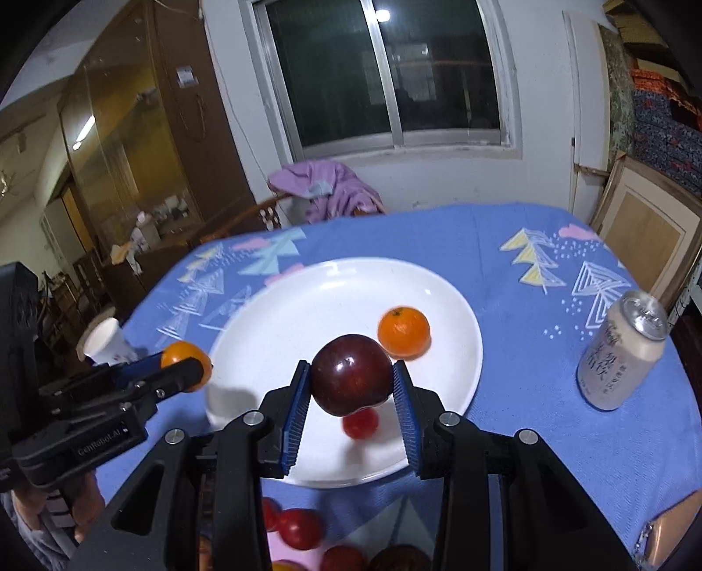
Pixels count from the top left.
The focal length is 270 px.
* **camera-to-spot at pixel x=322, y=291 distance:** 0.326 m.
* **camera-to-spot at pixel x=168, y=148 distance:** 0.817 m.
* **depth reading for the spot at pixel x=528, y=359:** 0.211 m.
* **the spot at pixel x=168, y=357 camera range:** 0.157 m.
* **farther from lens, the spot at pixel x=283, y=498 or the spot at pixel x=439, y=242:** The spot at pixel x=439, y=242.
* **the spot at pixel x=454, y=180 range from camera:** 1.111 m.
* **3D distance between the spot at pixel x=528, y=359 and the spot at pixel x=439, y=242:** 0.224 m.
